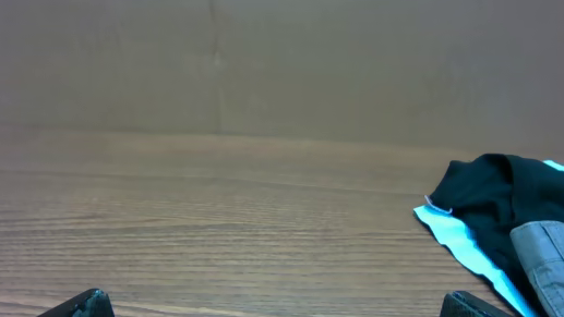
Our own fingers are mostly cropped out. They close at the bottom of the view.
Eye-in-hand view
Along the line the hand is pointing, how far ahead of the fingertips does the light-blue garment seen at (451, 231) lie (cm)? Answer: 26.4 cm
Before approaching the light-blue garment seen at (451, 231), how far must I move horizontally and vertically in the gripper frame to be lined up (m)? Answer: Right 0.194 m / down 0.144 m
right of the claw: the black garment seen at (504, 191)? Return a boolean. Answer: True
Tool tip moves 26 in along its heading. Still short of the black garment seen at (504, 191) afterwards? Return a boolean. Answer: False
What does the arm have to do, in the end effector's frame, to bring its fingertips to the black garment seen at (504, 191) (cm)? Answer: Right 25.0 cm / down 10.0 cm / forward 27.6 cm
